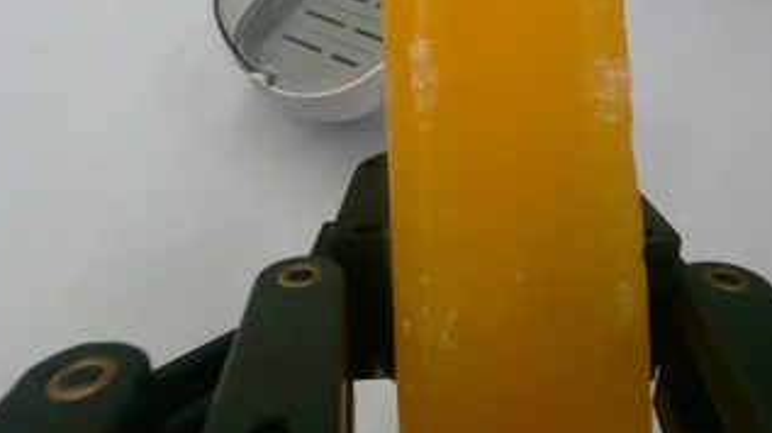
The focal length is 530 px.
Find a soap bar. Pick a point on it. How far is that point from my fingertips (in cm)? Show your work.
Where the fingertips would meet: pixel (471, 186), depth: about 10.8 cm
Soap bar: pixel (522, 312), depth: about 7.2 cm
Ahead = object depth - fingertip depth = 7.2 - 10.8 = -3.6 cm
Right of the fingertips: about 0.5 cm
Down from the fingertips: about 1.9 cm
Straight-line distance = sqrt(ahead^2 + right^2 + down^2) = sqrt((-3.6)^2 + 0.5^2 + 1.9^2) = 4.1 cm
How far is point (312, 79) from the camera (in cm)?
22.4
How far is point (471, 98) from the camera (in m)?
0.075
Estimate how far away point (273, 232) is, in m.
0.242
